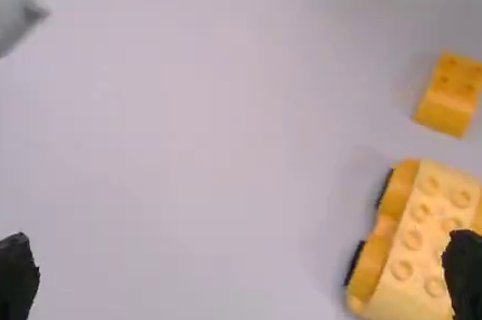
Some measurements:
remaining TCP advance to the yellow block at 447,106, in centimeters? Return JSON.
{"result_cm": 17.3}
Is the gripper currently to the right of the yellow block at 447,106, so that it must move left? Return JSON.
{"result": false}
